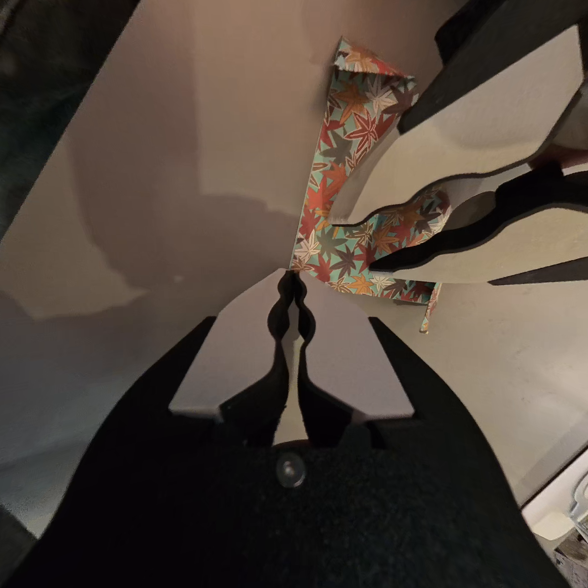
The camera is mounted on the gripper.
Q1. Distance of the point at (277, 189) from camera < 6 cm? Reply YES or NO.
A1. NO

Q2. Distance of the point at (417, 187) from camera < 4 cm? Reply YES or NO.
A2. NO

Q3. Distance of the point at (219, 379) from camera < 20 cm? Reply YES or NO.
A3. YES

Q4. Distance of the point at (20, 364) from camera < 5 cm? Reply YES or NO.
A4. NO

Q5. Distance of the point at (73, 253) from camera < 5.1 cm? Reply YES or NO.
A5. NO

